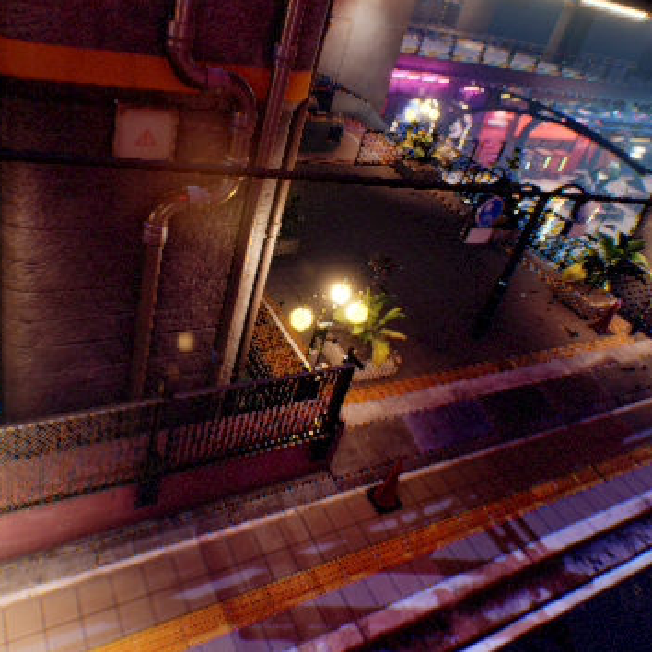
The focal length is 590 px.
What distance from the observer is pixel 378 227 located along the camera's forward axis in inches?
594

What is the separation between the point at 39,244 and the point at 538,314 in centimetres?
1092

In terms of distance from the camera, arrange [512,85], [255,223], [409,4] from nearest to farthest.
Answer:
[255,223] → [409,4] → [512,85]

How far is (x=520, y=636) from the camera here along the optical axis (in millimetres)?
7791

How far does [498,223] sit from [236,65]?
39.3 ft

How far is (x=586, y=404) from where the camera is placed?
11.5 metres

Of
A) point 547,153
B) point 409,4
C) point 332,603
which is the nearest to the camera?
point 332,603

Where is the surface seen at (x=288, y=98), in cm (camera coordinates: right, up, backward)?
(-42, 251, -619)

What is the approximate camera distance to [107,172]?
5.77 meters

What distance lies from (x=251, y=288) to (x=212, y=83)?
314cm

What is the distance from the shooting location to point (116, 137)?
5.41 meters

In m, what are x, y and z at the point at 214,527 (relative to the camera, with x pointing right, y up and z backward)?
(-1.38, -2.41, -7.48)

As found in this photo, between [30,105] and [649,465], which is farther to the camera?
[649,465]

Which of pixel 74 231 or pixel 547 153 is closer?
pixel 74 231

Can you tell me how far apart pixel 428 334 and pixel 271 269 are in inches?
134

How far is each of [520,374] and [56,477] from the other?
827cm

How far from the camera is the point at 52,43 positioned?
4.72 metres

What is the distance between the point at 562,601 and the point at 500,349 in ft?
16.0

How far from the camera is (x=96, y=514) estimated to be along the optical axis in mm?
6754

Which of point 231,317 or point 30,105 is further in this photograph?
point 231,317

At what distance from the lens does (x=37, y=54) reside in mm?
4732

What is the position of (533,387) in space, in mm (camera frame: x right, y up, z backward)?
(3776, -1053, -11239)

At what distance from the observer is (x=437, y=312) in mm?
12531
